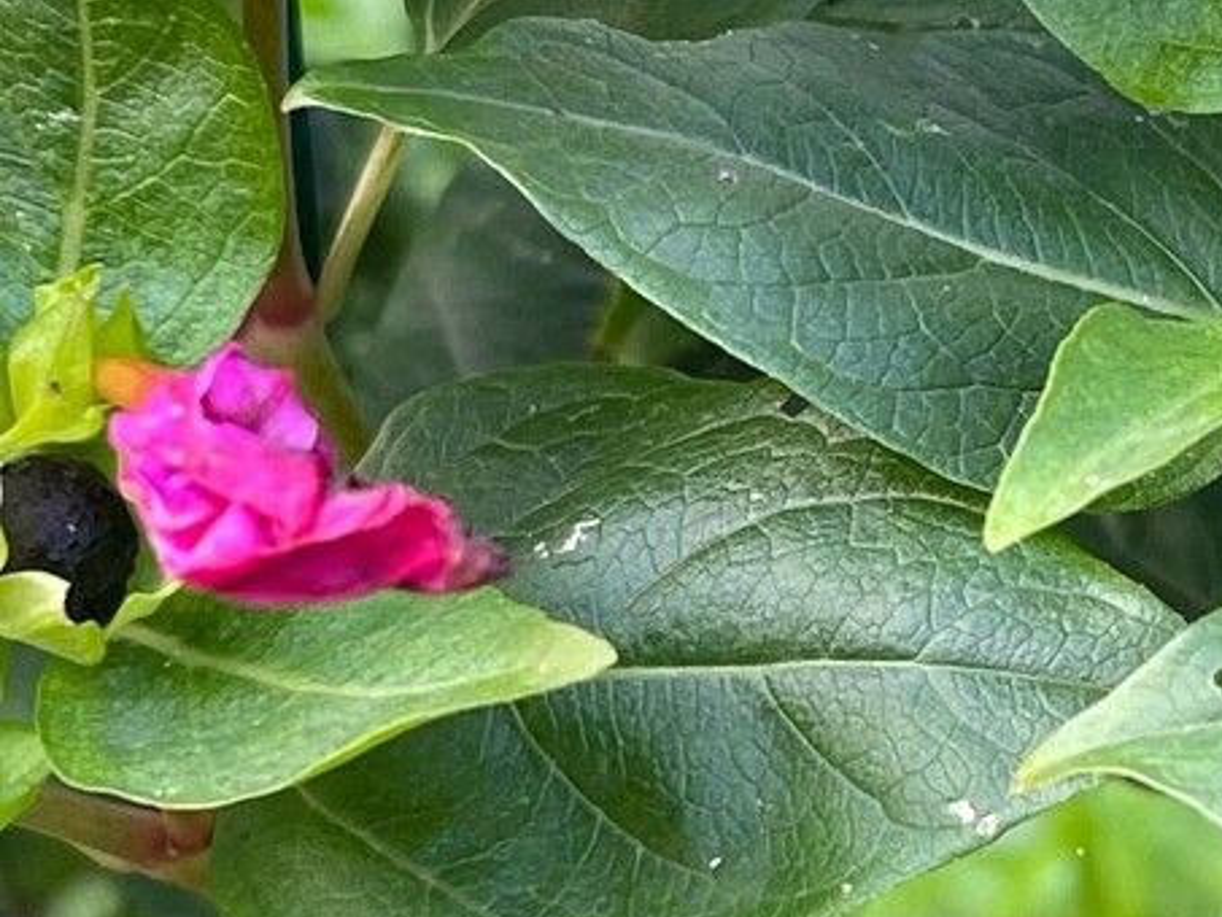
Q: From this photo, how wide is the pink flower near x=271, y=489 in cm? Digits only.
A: 1.2
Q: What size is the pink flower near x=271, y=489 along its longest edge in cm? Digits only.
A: 2.6
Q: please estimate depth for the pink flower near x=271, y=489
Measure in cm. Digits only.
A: 25.8
